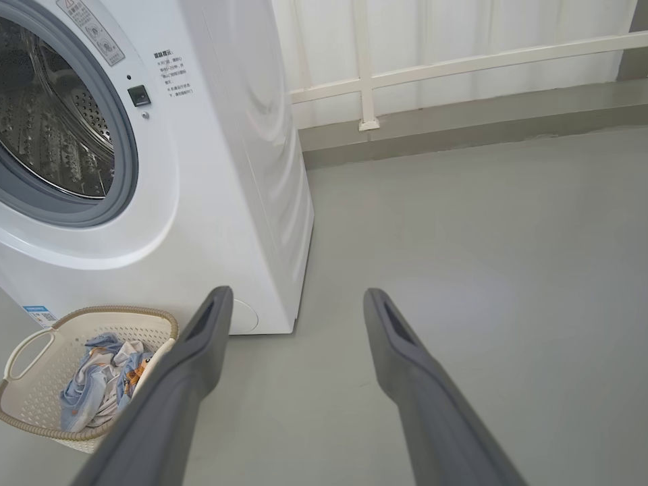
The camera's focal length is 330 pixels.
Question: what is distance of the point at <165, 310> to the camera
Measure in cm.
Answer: 56.6

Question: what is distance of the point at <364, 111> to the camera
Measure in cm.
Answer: 110.9

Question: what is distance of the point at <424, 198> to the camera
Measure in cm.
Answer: 88.5

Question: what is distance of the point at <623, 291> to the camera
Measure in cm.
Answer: 56.5

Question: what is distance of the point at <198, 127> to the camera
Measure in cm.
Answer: 36.0

